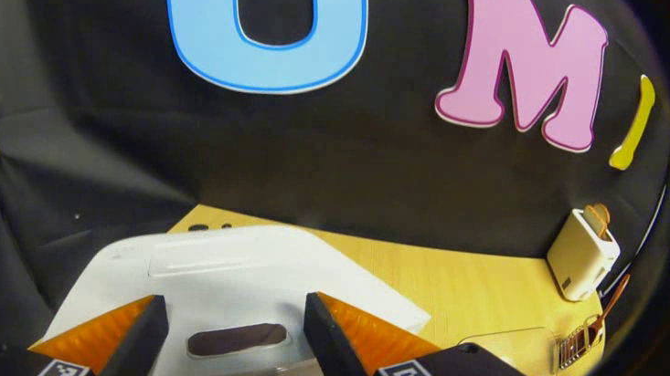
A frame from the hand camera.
**Question:** I'd like to know which is nearer the camera: the surface at (x=193, y=133) or the surface at (x=113, y=374). Answer in a sentence.
**Answer:** The surface at (x=193, y=133) and the surface at (x=113, y=374) differ in depth, and the closer of them is the surface at (x=113, y=374).

**Question:** I'd like to know which is nearer the camera: the surface at (x=242, y=141) or the surface at (x=343, y=26). Answer in a sentence.
**Answer:** The surface at (x=242, y=141) and the surface at (x=343, y=26) differ in depth, and the closer of them is the surface at (x=343, y=26).

**Question:** I'd like to know which is nearer the camera: the surface at (x=470, y=91) or the surface at (x=148, y=308). Answer in a sentence.
**Answer:** The surface at (x=470, y=91) and the surface at (x=148, y=308) differ in depth, and the closer of them is the surface at (x=148, y=308).

**Question:** Please verify whether the lens is less than 90 centimetres from the surface at (x=435, y=122).
**Answer:** yes

**Question:** Estimate how far the surface at (x=242, y=141) lies from the surface at (x=113, y=374) in the physical scene. Answer in a sentence.
**Answer:** As the crow flies, the surface at (x=113, y=374) to the surface at (x=242, y=141) is 44.0 centimetres.

**Question:** How far from the surface at (x=343, y=26) is the surface at (x=148, y=308)? Answer in a sentence.
**Answer:** The segment joining the surface at (x=148, y=308) and the surface at (x=343, y=26) has a length of 39.2 centimetres.

